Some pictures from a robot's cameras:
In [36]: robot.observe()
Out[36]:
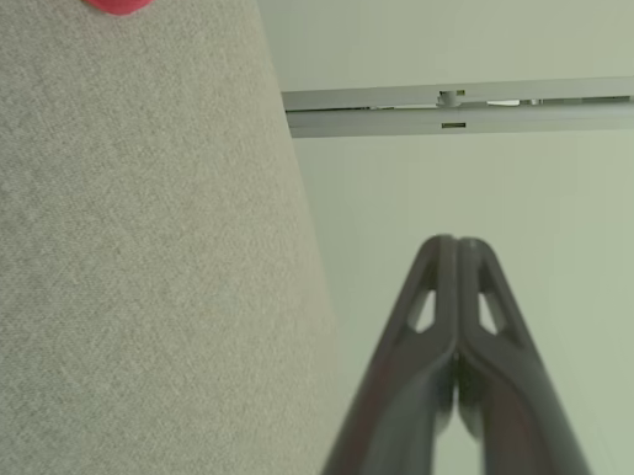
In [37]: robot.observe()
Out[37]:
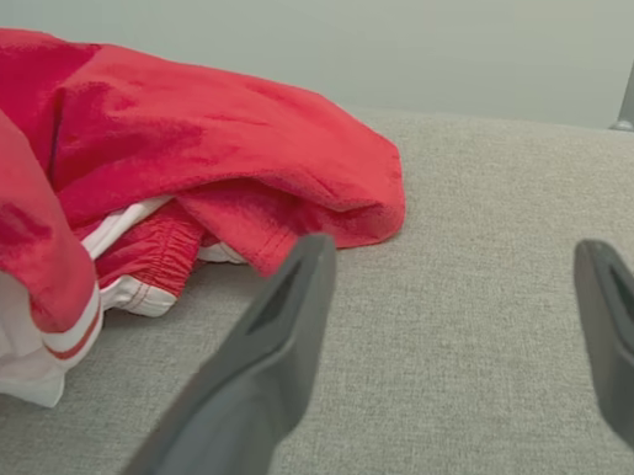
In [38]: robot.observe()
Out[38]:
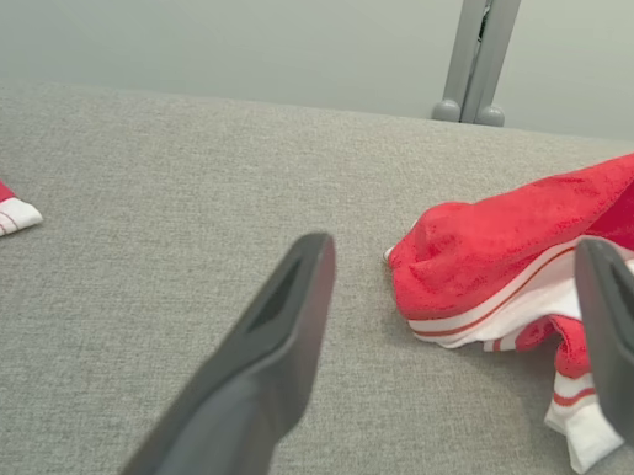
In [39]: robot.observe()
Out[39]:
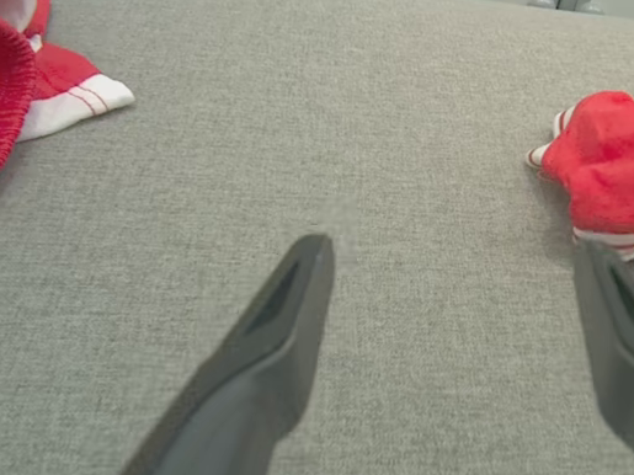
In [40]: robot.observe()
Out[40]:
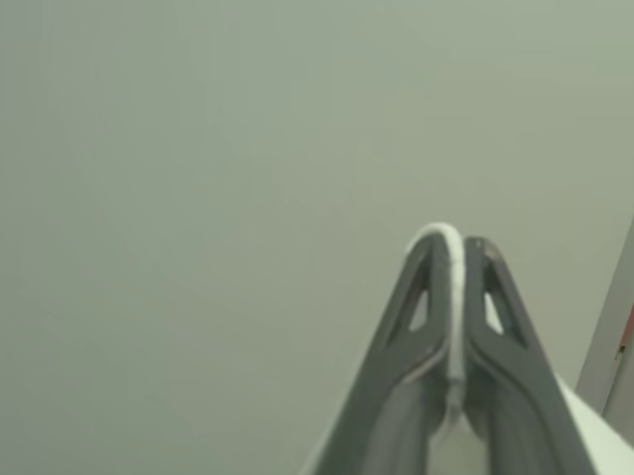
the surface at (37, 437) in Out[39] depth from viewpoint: 17 centimeters
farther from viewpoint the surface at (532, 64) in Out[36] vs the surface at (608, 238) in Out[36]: the surface at (608, 238) in Out[36]
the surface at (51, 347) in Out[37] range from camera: 20 centimeters
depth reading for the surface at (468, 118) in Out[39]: 27 centimeters
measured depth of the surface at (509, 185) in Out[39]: 24 centimeters
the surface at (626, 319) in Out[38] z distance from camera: 8 centimeters
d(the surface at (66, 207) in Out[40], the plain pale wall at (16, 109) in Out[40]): 8 centimeters
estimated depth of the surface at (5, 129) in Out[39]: 24 centimeters
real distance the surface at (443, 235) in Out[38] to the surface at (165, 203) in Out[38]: 15 centimeters
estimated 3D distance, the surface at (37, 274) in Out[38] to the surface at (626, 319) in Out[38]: 27 centimeters
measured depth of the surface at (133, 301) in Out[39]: 20 centimeters
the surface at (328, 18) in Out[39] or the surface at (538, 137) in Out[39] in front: the surface at (538, 137) in Out[39]
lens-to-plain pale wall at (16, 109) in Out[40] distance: 52 centimeters
